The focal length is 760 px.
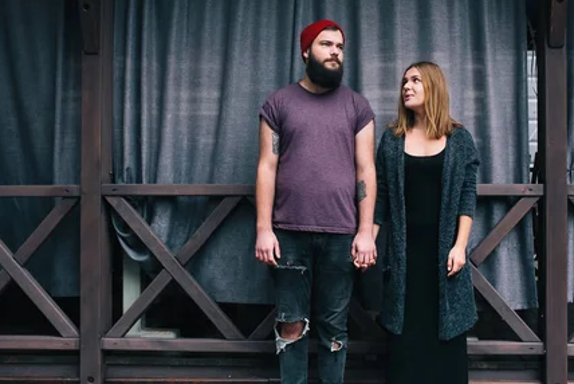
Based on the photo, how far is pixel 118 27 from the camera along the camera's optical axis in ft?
14.9

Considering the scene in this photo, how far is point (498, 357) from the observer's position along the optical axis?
4326 millimetres

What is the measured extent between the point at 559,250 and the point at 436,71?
1.25m

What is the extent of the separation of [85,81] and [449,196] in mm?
2152

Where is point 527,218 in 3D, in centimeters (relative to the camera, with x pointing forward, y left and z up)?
(422, -136, -15)

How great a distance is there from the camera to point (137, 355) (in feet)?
14.7

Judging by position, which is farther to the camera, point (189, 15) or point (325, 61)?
point (189, 15)

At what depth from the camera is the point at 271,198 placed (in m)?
3.78

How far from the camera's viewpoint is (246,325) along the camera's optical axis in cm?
514

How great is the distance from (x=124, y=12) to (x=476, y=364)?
2.91 meters

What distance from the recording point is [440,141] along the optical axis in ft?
12.3

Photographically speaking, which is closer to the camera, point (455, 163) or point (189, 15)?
point (455, 163)

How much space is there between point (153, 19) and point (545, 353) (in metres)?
2.95

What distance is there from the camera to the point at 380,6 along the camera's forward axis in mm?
4389

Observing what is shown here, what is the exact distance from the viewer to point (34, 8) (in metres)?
4.62

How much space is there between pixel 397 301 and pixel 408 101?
3.27 ft

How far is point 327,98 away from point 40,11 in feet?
6.40

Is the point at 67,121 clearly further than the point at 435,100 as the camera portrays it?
Yes

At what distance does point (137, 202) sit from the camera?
14.8 feet

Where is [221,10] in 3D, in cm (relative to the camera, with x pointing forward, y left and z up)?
(448, 38, 107)

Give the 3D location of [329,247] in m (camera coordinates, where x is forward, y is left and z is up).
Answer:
(3.76, -0.21, -0.28)
